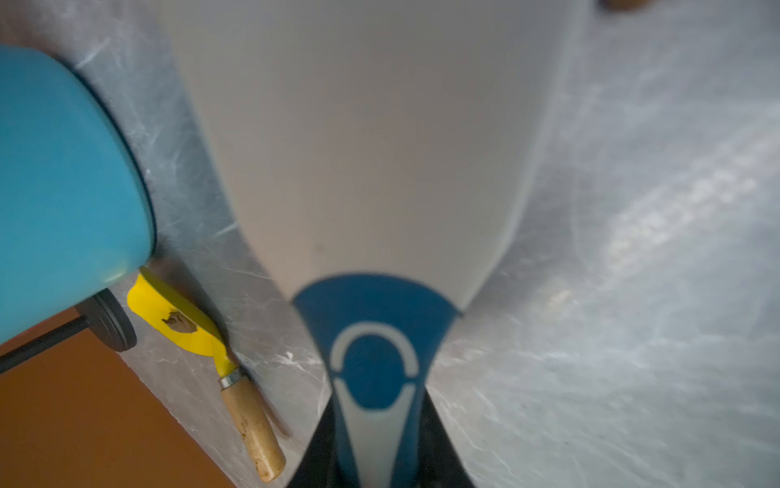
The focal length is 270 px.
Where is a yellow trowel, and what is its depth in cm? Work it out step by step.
Pixel: (155, 300)
Edges: (139, 273), (285, 463)
Apparent span = sqrt((285 - 139)^2 + (463 - 273)^2) = 240 px
Real span ≈ 17.3 cm
Distance = focal length * real span / apparent span = 270 * 17.3 / 240 = 19.5 cm
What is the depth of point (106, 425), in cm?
43.2
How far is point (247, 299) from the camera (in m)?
0.183
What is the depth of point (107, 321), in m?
0.327
